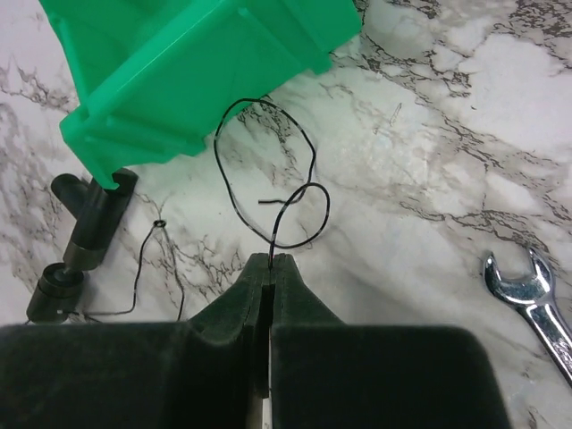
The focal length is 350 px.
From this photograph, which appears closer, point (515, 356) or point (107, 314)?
point (515, 356)

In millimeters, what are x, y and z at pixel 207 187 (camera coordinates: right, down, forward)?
(-50, -18, 218)

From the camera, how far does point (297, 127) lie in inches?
7.58

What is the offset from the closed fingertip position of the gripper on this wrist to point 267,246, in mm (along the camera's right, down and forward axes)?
(-6, -3, 50)

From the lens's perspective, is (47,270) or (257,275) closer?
(257,275)

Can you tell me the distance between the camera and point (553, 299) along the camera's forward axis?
5.51 inches

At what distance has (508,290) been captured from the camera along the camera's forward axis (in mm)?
146

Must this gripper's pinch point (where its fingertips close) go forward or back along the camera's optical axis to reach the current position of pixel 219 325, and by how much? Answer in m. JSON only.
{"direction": "back", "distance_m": 0.074}

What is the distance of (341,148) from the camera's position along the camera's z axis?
0.181 m

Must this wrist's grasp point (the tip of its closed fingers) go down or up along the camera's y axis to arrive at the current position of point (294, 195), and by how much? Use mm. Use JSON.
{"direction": "up", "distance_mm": 31}

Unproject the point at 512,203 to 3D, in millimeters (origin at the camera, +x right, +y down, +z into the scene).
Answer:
(96, -6, 148)

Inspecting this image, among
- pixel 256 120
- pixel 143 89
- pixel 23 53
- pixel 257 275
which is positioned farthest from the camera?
pixel 23 53

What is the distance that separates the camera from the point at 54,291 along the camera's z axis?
239mm

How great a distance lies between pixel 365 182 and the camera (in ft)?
0.576

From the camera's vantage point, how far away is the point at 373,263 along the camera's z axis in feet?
0.568

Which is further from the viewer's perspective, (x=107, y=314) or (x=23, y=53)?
(x=23, y=53)

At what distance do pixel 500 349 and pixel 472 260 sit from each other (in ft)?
0.129

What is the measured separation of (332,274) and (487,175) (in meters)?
0.085

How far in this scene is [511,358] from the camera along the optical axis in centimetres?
14.7

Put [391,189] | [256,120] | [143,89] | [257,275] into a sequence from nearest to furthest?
[257,275] < [143,89] < [391,189] < [256,120]

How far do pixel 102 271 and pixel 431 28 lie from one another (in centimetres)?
26.0

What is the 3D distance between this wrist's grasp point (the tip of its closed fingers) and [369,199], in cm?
6.0

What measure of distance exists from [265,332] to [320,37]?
13.3 cm

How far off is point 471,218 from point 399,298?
0.161 ft

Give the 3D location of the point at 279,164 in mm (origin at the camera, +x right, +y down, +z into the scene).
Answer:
(-5, -29, 197)

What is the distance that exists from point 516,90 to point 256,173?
131 millimetres

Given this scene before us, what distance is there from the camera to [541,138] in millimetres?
145
